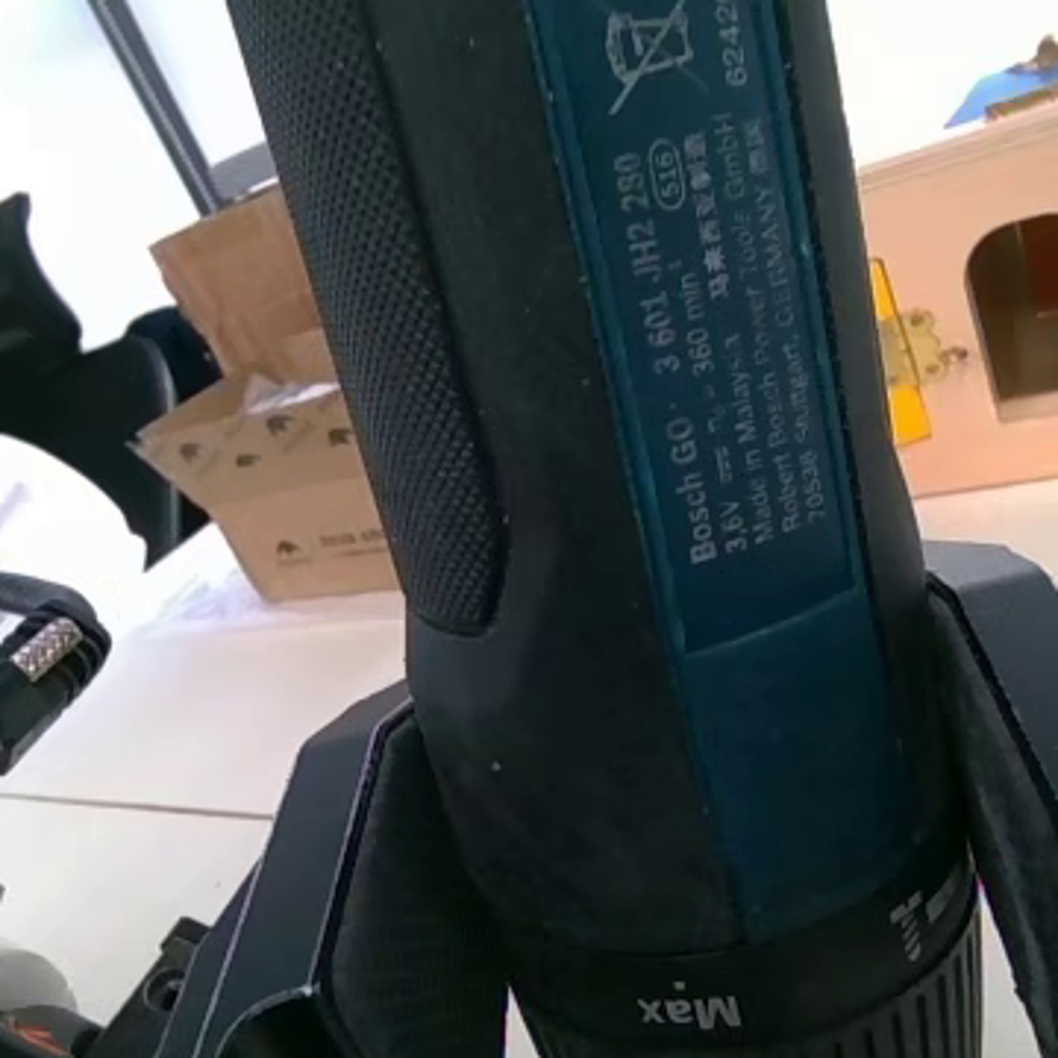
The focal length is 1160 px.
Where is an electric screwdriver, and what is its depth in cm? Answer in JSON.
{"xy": [562, 151], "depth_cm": 6.0}
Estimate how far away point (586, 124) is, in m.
0.060
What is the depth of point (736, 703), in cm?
7.0
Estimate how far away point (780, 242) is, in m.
0.065
